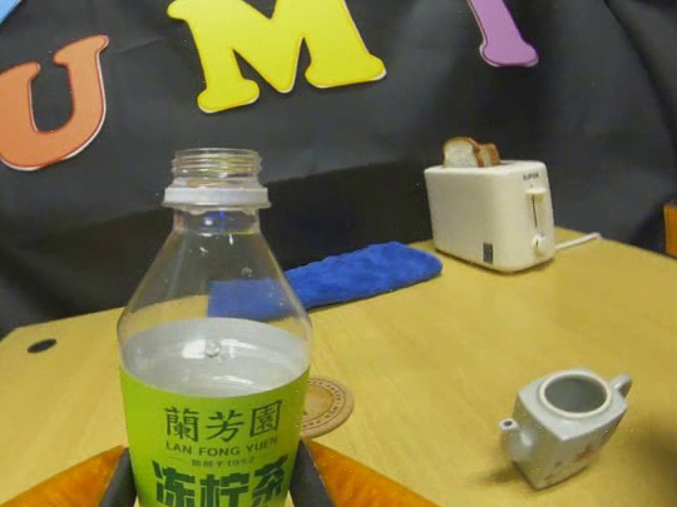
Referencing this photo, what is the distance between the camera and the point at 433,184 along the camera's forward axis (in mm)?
618

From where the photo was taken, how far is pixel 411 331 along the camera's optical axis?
0.408 meters

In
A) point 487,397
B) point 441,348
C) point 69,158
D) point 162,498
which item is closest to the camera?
point 162,498

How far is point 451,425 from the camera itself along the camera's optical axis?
25.2 cm

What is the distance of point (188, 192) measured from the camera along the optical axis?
10.4cm

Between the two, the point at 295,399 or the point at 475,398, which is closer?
the point at 295,399

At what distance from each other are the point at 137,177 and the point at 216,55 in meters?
0.275

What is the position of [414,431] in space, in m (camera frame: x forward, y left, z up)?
(0.252, -0.061, -0.134)

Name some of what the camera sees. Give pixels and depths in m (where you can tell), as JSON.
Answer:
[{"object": "wooden table", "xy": [472, 354], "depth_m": 0.344}, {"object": "teapot", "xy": [563, 427]}, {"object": "coaster", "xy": [327, 406], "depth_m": 0.290}]

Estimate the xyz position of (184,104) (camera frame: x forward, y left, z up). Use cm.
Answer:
(59.1, 23.4, 28.8)

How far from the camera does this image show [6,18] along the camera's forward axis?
0.501m

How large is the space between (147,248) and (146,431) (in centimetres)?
60.4

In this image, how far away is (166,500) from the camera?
0.309 feet

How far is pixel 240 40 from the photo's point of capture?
0.576 m

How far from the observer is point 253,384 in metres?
0.096

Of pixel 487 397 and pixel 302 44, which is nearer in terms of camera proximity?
pixel 487 397

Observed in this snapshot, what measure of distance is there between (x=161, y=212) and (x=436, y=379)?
1.700ft

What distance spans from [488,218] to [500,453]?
35.9 cm
